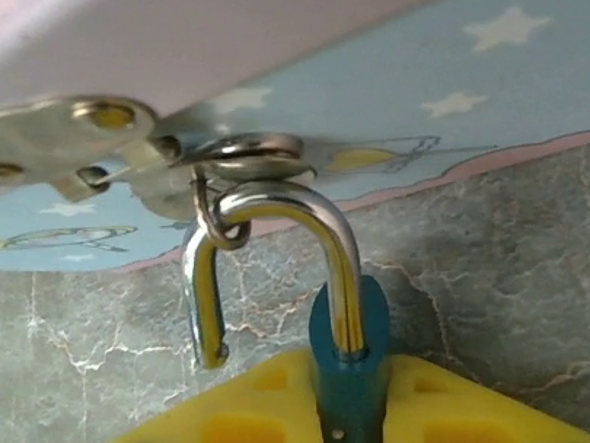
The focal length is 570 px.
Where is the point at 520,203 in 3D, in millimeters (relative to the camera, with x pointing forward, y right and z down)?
(88, 36, -3)

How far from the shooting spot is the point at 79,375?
153 millimetres

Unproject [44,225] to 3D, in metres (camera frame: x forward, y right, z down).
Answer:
(0.088, -0.036, 0.000)

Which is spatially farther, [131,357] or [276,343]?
[131,357]

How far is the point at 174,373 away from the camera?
13.2 cm

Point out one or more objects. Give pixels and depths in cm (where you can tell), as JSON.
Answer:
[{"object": "staple", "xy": [204, 209], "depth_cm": 6.9}, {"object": "padlock", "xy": [351, 367], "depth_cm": 7.6}, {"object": "hasp", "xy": [26, 139]}, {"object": "shackle", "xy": [274, 209], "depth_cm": 6.9}]

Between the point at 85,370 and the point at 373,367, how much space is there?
10.0 cm

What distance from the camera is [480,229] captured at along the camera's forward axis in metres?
0.09

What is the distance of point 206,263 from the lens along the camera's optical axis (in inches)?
2.88

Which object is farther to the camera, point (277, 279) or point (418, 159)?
point (277, 279)

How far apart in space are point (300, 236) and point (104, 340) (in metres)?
0.06

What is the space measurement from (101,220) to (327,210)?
0.04m

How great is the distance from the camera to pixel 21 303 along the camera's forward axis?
0.567ft

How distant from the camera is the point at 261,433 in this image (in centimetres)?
7.5

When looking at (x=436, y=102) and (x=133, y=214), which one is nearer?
(x=436, y=102)

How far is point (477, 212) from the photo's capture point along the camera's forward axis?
9.2 cm

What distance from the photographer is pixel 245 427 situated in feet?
0.25

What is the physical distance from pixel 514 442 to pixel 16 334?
147 millimetres
